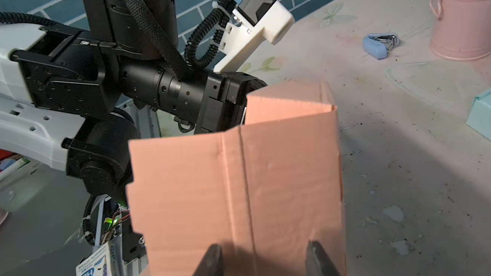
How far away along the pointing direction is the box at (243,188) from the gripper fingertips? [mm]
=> 8 mm.
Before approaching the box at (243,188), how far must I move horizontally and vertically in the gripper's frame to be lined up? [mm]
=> 5 mm to the left, 23 mm up.
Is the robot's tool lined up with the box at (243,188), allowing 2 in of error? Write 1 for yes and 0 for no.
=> 1
